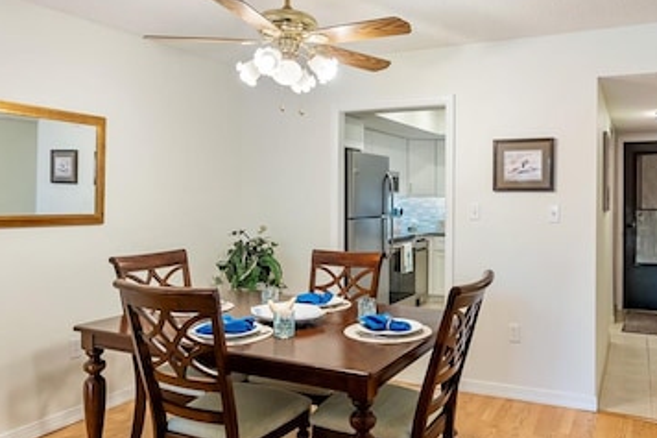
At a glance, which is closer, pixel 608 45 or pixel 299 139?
pixel 608 45

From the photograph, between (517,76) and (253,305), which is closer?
(253,305)

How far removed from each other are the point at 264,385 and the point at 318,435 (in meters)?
0.42

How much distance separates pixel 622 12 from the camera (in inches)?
112

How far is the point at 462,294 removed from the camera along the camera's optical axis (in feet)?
6.05

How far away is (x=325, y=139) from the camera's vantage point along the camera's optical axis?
13.5 feet

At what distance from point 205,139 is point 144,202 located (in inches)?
27.4

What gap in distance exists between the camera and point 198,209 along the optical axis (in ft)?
13.5

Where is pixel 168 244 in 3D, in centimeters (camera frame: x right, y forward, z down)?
(-105, 390, 18)

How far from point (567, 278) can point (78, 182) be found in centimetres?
290

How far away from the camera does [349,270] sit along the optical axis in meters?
3.10

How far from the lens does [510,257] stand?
3439 mm

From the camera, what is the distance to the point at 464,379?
142 inches

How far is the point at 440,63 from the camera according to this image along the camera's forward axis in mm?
3645

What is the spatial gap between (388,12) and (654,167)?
14.2ft

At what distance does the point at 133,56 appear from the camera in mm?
3646

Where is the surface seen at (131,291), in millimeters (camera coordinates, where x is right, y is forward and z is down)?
(-654, 1981, 245)

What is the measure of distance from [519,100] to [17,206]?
9.43ft

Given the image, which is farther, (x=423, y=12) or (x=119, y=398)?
(x=119, y=398)

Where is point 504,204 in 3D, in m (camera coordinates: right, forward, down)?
(1.13, 3.45, -0.09)

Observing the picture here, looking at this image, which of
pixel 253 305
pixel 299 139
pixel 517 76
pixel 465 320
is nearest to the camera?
pixel 465 320

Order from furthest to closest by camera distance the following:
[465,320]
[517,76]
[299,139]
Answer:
1. [299,139]
2. [517,76]
3. [465,320]

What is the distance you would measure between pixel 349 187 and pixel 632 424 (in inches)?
98.2
